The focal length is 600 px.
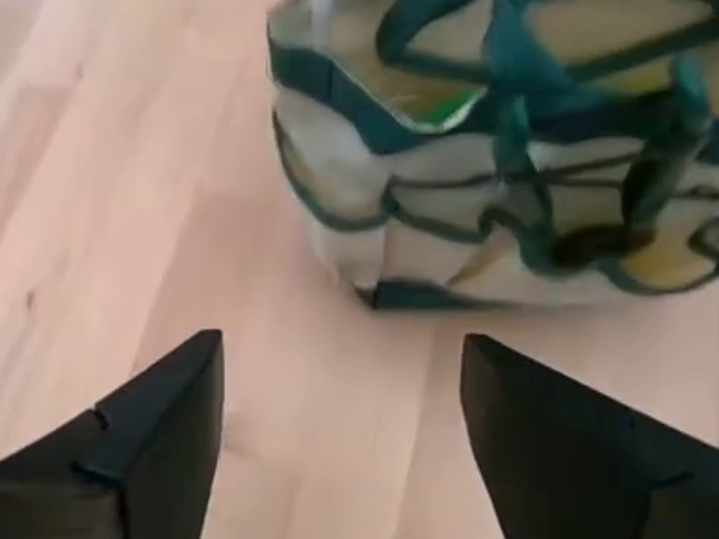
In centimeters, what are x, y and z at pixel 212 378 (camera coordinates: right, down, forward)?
(-2.3, 1.7, 9.2)

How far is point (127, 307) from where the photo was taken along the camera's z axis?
29.9 cm

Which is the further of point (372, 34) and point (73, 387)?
point (73, 387)

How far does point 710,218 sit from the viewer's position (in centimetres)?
22.4

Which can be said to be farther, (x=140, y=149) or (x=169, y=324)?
(x=140, y=149)

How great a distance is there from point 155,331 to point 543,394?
249 mm

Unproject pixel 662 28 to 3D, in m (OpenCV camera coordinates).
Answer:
(0.112, -0.090, 0.235)

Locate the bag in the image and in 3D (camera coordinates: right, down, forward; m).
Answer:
[575, 131], at (0.065, -0.042, 0.191)

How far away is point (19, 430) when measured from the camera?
0.895 feet

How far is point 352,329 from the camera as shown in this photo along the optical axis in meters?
0.31

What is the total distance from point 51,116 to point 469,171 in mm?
260

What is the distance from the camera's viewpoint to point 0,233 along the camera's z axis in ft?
1.01

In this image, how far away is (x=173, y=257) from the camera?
0.31 meters

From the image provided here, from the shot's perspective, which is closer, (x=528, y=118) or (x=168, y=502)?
(x=168, y=502)

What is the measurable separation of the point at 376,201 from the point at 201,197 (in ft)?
0.47

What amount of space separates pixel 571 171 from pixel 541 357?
0.431ft

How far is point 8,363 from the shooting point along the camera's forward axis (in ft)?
0.93

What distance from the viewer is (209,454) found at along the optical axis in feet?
0.30
